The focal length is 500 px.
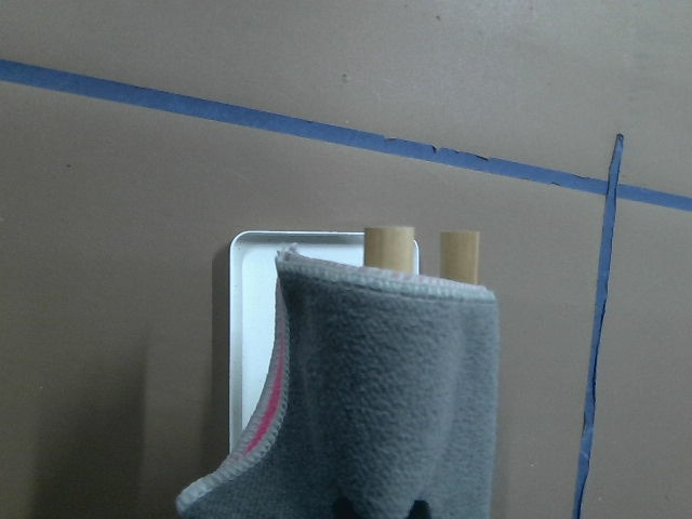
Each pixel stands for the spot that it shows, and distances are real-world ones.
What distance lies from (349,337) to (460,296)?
0.028 meters

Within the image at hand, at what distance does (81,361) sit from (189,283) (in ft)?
0.206

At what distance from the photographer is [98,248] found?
0.810 feet

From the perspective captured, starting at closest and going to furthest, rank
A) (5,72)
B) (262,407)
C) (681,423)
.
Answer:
(262,407) → (5,72) → (681,423)

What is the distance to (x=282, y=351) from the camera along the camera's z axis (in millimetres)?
131

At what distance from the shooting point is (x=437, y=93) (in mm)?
300

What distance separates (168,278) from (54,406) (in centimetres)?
8.0

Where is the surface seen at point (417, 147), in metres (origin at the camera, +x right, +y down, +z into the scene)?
(0.042, -0.068, 0.297)

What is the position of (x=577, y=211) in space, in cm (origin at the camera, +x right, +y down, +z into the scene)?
(15.3, -3.4, 33.2)

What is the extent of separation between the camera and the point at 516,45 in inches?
12.41

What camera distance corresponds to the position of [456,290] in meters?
0.115

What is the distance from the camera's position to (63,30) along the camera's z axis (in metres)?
0.241

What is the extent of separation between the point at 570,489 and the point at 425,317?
0.973 ft

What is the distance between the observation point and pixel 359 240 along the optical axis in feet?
0.938

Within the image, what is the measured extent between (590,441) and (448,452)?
0.267m

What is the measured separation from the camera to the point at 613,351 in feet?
1.124

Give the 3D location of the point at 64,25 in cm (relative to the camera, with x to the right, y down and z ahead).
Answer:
(-13.6, -11.4, 24.1)

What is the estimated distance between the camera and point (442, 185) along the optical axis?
302 millimetres

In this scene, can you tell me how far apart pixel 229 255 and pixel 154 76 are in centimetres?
9.8

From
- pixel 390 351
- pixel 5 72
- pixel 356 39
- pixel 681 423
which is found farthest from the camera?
pixel 681 423

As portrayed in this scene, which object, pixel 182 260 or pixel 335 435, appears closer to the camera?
pixel 335 435

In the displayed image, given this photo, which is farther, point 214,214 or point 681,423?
point 681,423
